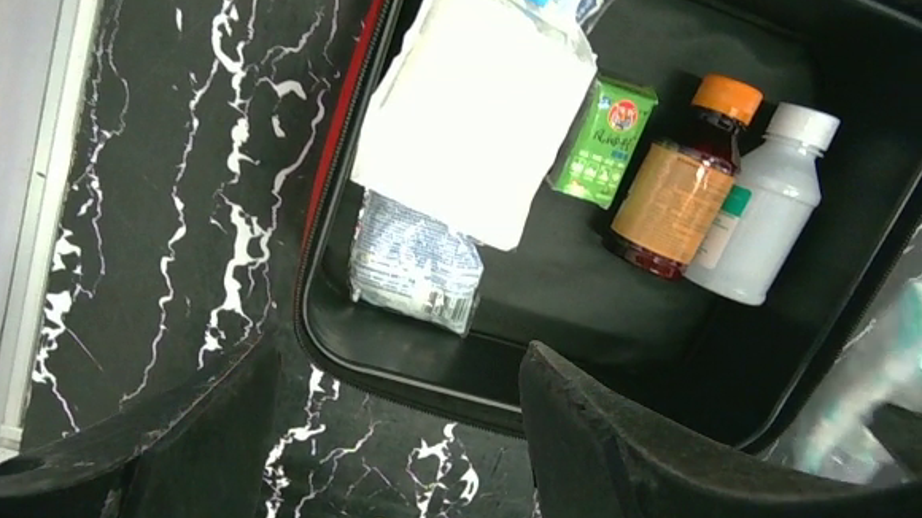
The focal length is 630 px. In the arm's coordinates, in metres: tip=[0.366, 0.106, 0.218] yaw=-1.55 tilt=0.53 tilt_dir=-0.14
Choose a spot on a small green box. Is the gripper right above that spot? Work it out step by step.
Small green box: at (590, 170)
Where the gripper would land: (371, 196)
Offset right in the picture ≈ 0.110 m
Offset up in the picture ≈ 0.007 m
Picture right, in the arm's axes = (cos(yaw), sin(yaw)) = (cos(-1.55), sin(-1.55)) = (0.021, -1.000)
Picture up, in the arm's axes = (-sin(yaw), cos(yaw)) = (1.000, 0.021)
Move = offset right × picture right + offset up × picture up = 0.110 × (0.021, -1.000) + 0.007 × (1.000, 0.021) = (0.009, -0.110) m
Goal = tip + move = (0.366, 0.106) + (0.009, -0.110) = (0.375, -0.004) m
Length of the move = √(0.009² + (-0.110)²) = 0.110 m
Lined up (within 0.02 m)? 0.110 ≥ 0.02, so no
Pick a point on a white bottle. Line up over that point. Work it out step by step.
White bottle: at (770, 204)
Where the gripper would land: (371, 196)
Offset right in the picture ≈ 0.197 m
Offset up in the picture ≈ -0.007 m
Picture right, in the arm's axes = (cos(yaw), sin(yaw)) = (cos(-1.55), sin(-1.55)) = (0.021, -1.000)
Picture up, in the arm's axes = (-sin(yaw), cos(yaw)) = (1.000, 0.021)
Move = offset right × picture right + offset up × picture up = 0.197 × (0.021, -1.000) + (-0.007) × (1.000, 0.021) = (-0.003, -0.197) m
Goal = tip + move = (0.366, 0.106) + (-0.003, -0.197) = (0.363, -0.091) m
Length of the move = √((-0.003)² + (-0.197)²) = 0.197 m
Lined up already (within 0.02 m)? 0.197 ≥ 0.02, so no
